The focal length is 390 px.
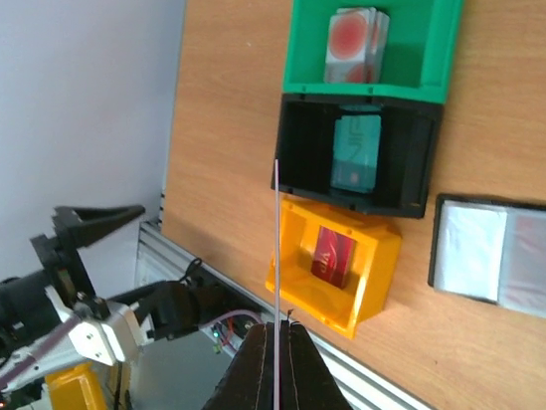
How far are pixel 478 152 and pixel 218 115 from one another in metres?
0.439

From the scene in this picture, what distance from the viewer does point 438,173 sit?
428 mm

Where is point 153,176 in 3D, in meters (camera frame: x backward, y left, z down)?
(-0.891, 0.272, -0.065)

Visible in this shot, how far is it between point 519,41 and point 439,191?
16.3 centimetres

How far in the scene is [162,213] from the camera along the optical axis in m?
0.884

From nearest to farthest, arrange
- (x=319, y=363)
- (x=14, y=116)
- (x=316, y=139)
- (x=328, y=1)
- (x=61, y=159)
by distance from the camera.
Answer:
(x=319, y=363) < (x=328, y=1) < (x=316, y=139) < (x=14, y=116) < (x=61, y=159)

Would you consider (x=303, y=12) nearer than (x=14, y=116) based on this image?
Yes

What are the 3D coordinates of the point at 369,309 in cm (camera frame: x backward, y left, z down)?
(-44.5, -11.0, 12.0)

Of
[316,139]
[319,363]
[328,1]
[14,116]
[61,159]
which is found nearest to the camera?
[319,363]

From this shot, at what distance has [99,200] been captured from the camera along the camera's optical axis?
0.818 meters

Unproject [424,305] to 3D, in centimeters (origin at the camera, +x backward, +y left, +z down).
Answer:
(-44.7, -17.4, 11.5)

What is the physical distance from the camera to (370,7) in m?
0.440

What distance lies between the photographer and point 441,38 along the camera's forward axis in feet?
1.251

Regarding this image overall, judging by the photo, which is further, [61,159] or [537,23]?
[61,159]

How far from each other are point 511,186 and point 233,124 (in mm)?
432

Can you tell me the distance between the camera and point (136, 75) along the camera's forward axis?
2.609 feet

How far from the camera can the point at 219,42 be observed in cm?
68.1

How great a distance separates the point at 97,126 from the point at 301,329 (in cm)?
79.2

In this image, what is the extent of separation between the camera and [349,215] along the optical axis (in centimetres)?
47.3

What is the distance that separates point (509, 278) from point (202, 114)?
557 mm

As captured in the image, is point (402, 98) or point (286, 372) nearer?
point (286, 372)

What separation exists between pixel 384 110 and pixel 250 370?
0.433m

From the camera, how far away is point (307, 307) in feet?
1.539
